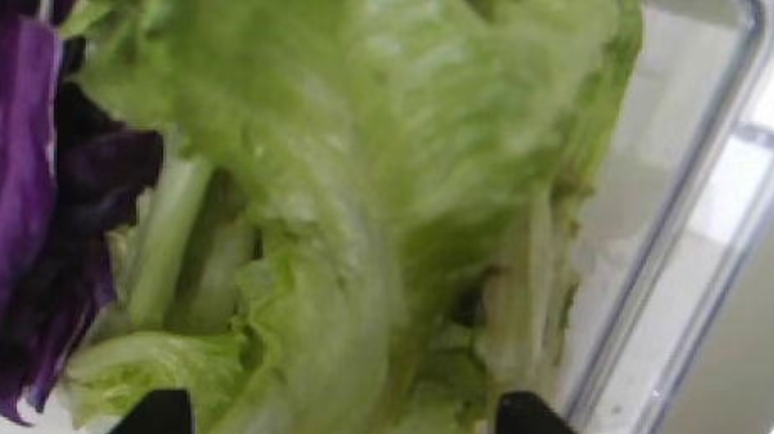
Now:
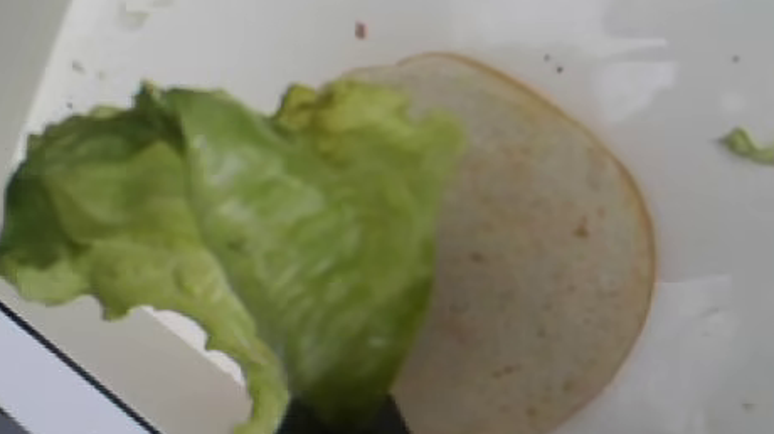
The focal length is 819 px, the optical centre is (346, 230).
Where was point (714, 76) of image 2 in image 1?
out of view
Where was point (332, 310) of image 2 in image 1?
moved
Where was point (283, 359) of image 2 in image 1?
moved
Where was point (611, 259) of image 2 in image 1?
out of view
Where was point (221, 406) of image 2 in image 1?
out of view
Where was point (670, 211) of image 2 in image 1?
out of view
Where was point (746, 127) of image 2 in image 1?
out of view
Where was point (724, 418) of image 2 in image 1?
out of view
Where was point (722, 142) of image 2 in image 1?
out of view
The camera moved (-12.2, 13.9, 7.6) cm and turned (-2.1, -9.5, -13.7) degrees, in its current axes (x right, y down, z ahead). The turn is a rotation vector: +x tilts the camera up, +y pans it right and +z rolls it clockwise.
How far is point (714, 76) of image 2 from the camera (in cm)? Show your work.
Same point in image 1: out of view, so can't triangulate
Estimated depth ≈ 16.3 cm
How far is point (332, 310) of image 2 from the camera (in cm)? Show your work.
Same point in image 1: it moved, so can't triangulate
Estimated depth ≈ 10.6 cm
